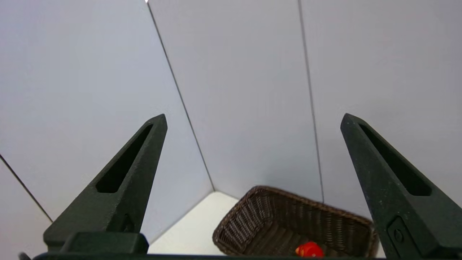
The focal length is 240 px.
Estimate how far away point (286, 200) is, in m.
0.566
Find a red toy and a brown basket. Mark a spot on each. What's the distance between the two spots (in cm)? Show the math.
Red toy: at (308, 250), depth ≈ 47.5 cm
Brown basket: at (275, 220), depth ≈ 61.6 cm
Difference in the image plane ≈ 4.4 cm
Depth difference = 61.6 - 47.5 = 14.1 cm
Straight-line distance = √(difference in the image plane² + depth difference²) = √(4.4² + 14.1²) = 14.8 cm
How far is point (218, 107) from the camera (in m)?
0.600
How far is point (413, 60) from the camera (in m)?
0.296
